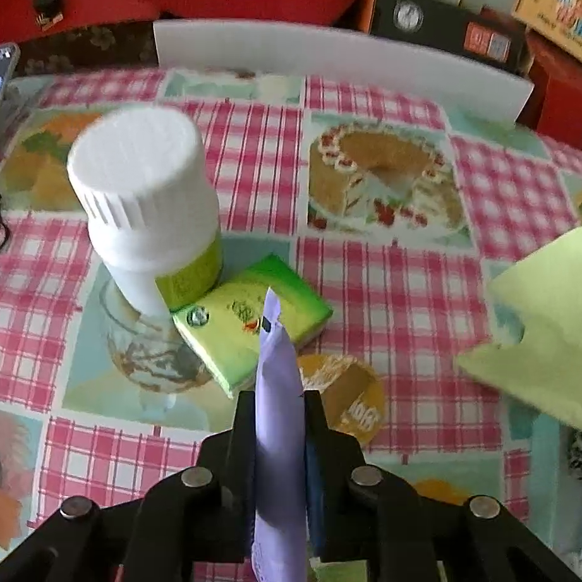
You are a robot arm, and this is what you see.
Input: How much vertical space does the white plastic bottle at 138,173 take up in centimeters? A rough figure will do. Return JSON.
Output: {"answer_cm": 10}
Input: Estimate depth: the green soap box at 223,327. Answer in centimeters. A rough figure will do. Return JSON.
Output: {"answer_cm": 18}
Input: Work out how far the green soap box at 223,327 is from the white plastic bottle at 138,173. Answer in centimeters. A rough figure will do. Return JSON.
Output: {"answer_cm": 8}
